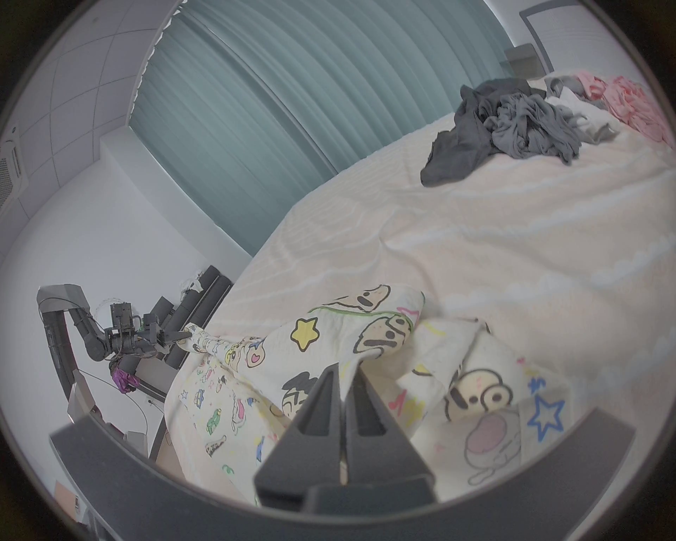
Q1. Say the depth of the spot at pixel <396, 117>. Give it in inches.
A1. 38.8 inches

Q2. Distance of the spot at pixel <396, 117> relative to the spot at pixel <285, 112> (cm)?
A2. 81.8 centimetres

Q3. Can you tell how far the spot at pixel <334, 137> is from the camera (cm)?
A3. 117.8 centimetres

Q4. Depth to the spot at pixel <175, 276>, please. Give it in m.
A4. 1.654 metres

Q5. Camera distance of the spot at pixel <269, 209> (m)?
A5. 1.806 metres

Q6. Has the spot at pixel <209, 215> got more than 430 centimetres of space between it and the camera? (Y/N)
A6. N

